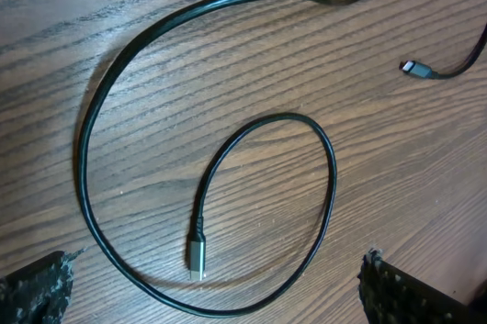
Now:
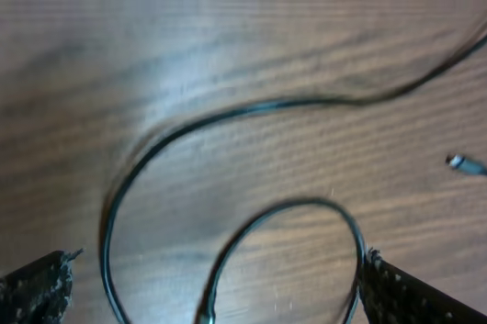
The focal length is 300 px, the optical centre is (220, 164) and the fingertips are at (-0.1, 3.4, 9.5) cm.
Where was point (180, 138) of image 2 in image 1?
[144, 52]
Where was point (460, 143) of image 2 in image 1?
[411, 49]
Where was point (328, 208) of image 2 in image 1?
[300, 122]
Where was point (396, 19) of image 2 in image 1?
out of view
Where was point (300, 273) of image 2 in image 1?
[278, 188]
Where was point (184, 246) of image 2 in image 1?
[164, 175]
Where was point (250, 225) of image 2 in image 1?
[228, 146]
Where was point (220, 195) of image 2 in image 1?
[193, 117]
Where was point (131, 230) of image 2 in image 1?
[106, 162]
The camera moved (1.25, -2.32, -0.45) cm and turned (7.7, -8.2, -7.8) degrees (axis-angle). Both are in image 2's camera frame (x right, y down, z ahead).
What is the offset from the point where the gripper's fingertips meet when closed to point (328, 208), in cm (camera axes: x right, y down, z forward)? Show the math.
Same point in image 1: (300, 122)
Lens distortion: small
Without the rotation = (300, 122) rotated by (-7.7, 8.2, 7.8) degrees = (350, 176)
Disparity in y = 176 - 208 = -32 px
Pixels from centre = 176 - 164 = 12 px
Depth = (focal length * move down - pixels from centre * move ahead) / disparity = (300 * (-2.32) - 12 * (-0.45)) / (-32) = (-696 - (-5.4)) / (-32) = -690.6 / (-32) = 21.6 cm
Right of the camera = (x - centre x) * depth / focal length = (328 - 220) * 21.6 / 300 = 7.8 cm
Down from the camera = (y - centre y) * depth / focal length = (208 - 164) * 21.6 / 300 = 3.2 cm
From the fingertips = (right, down, depth) - fingertips = (7.8, 3.2, 21.6) - (-0.1, 3.4, 9.5) = (7.9, -0.2, 12.1) cm
Between the fingers? no
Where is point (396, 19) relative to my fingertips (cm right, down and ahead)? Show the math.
Same point in image 1: out of view, so can't triangulate
Depth by eye ≈ 20.2 cm
Right of the camera ≈ 12.1 cm
Down from the camera ≈ -9.9 cm
From the fingertips = (right, down, depth) - fingertips = (12.1, -9.9, 20.2) - (-0.1, 3.4, 9.5) = (12.2, -13.3, 10.7) cm
Between the fingers? no
